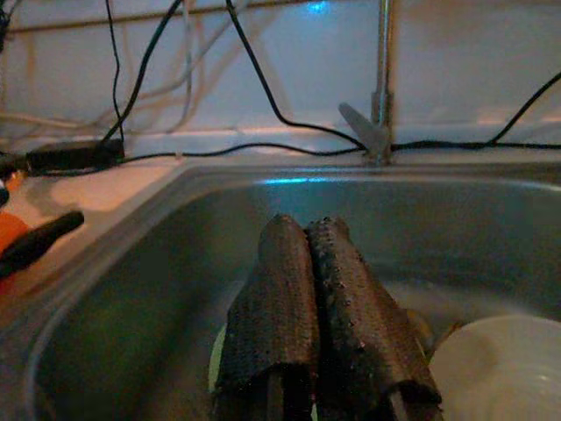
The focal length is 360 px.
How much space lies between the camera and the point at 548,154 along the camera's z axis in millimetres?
423

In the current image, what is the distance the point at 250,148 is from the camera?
52.0cm

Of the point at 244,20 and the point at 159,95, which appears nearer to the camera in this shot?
the point at 244,20

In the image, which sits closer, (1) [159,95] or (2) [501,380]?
(2) [501,380]

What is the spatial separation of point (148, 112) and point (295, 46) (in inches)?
9.56

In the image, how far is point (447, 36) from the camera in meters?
0.416

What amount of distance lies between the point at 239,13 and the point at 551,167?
41.3 centimetres

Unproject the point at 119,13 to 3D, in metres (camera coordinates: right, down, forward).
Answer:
(-0.213, -0.257, 0.459)

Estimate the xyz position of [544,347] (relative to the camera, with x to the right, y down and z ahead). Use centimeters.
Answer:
(25.8, 13.6, 34.0)

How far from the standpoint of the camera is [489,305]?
41.5 cm

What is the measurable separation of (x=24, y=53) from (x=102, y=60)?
136 mm

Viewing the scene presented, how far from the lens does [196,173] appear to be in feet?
1.549

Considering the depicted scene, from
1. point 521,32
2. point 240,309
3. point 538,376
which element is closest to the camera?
point 240,309

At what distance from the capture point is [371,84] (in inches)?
17.74

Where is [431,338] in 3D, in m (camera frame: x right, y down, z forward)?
(0.175, 0.151, 0.404)

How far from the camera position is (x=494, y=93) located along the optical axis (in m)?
0.435

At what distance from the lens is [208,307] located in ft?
1.390

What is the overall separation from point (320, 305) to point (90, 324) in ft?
0.825

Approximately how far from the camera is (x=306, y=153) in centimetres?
49.8

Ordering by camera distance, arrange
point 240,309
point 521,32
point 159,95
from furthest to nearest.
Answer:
point 159,95, point 521,32, point 240,309

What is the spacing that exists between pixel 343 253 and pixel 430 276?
418 millimetres

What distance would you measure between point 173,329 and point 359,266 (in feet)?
1.121

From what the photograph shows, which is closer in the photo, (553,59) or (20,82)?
(553,59)
